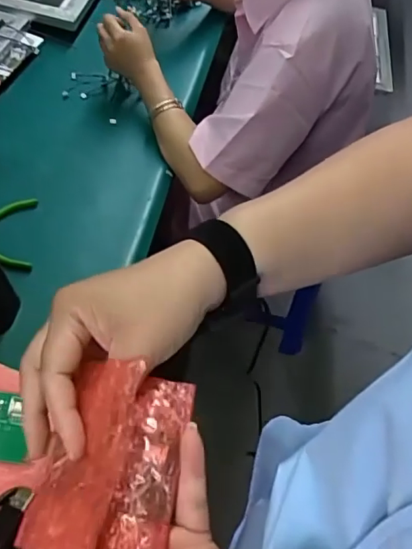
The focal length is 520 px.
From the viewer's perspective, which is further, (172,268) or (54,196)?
(54,196)

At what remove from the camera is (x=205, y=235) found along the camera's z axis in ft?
1.049

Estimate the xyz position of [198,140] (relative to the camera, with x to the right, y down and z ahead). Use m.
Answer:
(-0.011, -0.191, 0.731)

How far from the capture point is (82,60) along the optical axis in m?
0.849

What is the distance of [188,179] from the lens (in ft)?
2.441

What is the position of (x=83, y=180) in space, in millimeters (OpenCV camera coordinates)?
(-182, -140, 761)

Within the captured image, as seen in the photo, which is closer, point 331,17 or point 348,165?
point 348,165

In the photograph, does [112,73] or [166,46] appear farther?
[166,46]

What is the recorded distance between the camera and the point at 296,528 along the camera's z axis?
0.926 ft

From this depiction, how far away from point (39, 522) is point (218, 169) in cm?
54.3

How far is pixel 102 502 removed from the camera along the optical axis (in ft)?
0.867

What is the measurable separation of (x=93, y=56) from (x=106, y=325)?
0.690 metres

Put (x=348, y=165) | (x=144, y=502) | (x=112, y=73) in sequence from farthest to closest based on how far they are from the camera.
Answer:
1. (x=112, y=73)
2. (x=348, y=165)
3. (x=144, y=502)

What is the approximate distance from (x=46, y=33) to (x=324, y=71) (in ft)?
1.575

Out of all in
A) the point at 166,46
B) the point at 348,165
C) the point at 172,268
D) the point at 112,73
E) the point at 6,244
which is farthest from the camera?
the point at 166,46

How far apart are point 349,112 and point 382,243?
0.498 meters

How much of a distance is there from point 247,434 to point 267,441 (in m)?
0.759

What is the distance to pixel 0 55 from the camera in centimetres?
80.0

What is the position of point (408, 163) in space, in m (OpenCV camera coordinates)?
(0.139, -0.077, 0.363)

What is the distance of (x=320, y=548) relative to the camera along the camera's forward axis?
0.270 metres

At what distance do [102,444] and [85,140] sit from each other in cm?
60.6

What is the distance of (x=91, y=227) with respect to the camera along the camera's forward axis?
0.735m

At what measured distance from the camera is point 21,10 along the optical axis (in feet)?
2.785
